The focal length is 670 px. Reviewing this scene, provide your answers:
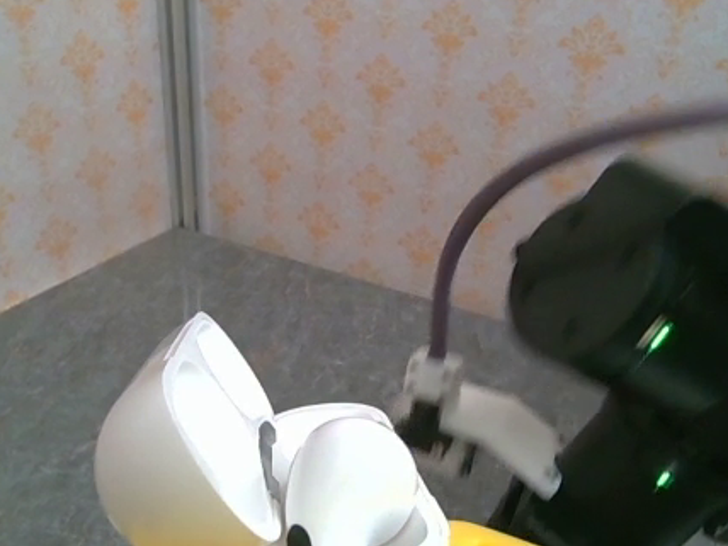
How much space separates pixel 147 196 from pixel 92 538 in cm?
52.8

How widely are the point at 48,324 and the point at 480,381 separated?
0.428m

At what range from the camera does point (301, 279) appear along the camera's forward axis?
78.4 centimetres

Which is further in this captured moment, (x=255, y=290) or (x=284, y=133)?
(x=284, y=133)

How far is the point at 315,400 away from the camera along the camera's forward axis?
1.904 feet

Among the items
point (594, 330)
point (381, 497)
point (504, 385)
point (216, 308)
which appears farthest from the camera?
point (216, 308)

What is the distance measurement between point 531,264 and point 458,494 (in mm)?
317

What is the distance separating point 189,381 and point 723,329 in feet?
0.582

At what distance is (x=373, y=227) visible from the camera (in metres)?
0.826

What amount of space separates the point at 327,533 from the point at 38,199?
2.439 ft

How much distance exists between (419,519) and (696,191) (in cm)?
15.0

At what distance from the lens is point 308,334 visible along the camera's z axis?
2.220 ft

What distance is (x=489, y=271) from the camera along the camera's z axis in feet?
2.601

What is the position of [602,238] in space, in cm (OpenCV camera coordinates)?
(7.2, -1.0, 20.4)

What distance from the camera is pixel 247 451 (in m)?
0.075

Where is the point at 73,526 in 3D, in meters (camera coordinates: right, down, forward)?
(-0.196, 0.171, 0.438)

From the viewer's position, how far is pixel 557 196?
2.339ft

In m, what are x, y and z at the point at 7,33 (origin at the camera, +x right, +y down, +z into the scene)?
(-0.342, -0.230, 0.644)

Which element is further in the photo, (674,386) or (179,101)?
(179,101)

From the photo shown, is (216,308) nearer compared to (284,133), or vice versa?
(216,308)

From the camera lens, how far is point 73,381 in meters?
0.578

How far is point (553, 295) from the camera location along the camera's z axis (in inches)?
8.33

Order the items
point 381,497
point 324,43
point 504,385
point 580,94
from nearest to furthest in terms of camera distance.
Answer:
1. point 381,497
2. point 504,385
3. point 580,94
4. point 324,43
